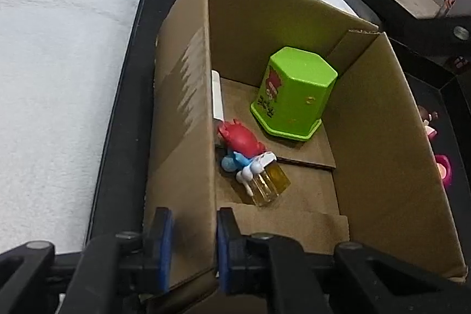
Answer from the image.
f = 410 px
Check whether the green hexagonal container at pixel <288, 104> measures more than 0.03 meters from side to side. yes
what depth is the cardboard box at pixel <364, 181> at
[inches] Roughly 11.0 inches.
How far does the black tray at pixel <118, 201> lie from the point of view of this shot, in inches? 9.4 inches or so.
